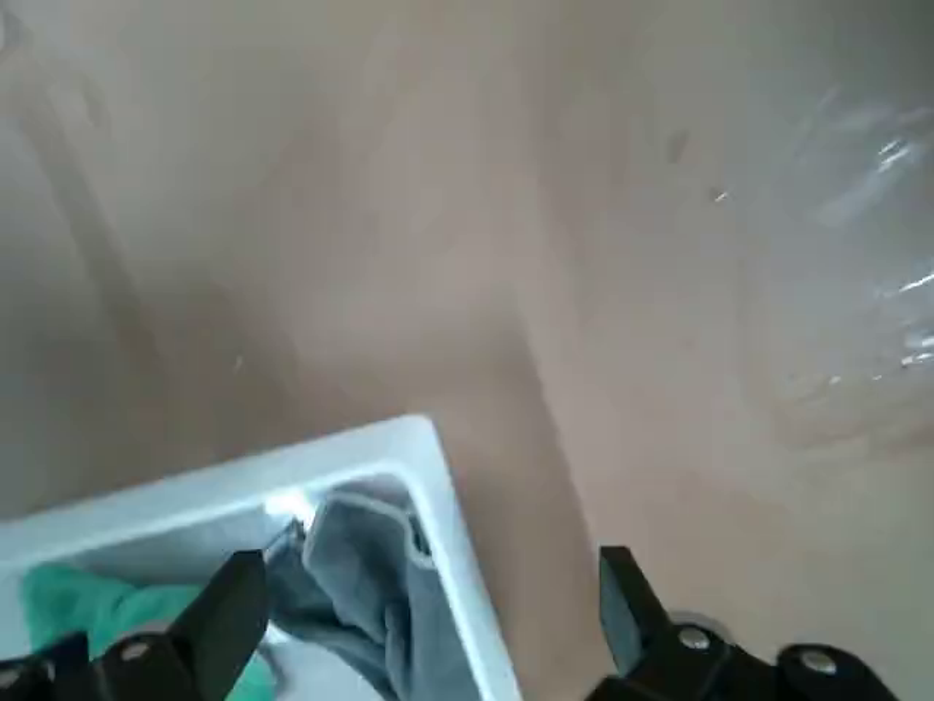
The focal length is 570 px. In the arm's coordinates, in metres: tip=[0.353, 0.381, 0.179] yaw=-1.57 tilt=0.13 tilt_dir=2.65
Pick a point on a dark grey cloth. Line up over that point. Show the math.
Dark grey cloth: at (355, 584)
Where the gripper would land: (473, 377)
Gap right in the picture ≈ -0.067 m
Gap up in the picture ≈ -0.116 m
Picture right, in the arm's axes = (cos(yaw), sin(yaw)) = (cos(-1.57), sin(-1.57)) = (0.001, -1.000)
Picture up, in the arm's axes = (-sin(yaw), cos(yaw)) = (1.000, 0.001)
Move = gap right × picture right + gap up × picture up = -0.067 × (0.001, -1.000) + (-0.116) × (1.000, 0.001) = (-0.116, 0.067) m
Goal = tip + move = (0.353, 0.381) + (-0.116, 0.067) = (0.237, 0.448) m
Length of the move = √((-0.116)² + 0.067²) = 0.134 m
Lined up to begin with (within 0.02 m)? 0.134 ≥ 0.02, so no
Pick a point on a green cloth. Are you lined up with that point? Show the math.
Green cloth: at (66, 599)
Where the gripper would land: (473, 377)
Gap right in the picture ≈ -0.245 m
Gap up in the picture ≈ -0.132 m
Picture right, in the arm's axes = (cos(yaw), sin(yaw)) = (cos(-1.57), sin(-1.57)) = (0.001, -1.000)
Picture up, in the arm's axes = (-sin(yaw), cos(yaw)) = (1.000, 0.001)
Move = gap right × picture right + gap up × picture up = -0.245 × (0.001, -1.000) + (-0.132) × (1.000, 0.001) = (-0.132, 0.245) m
Goal = tip + move = (0.353, 0.381) + (-0.132, 0.245) = (0.221, 0.626) m
Length of the move = √((-0.132)² + 0.245²) = 0.278 m
Lined up (within 0.02 m)? 0.278 ≥ 0.02, so no
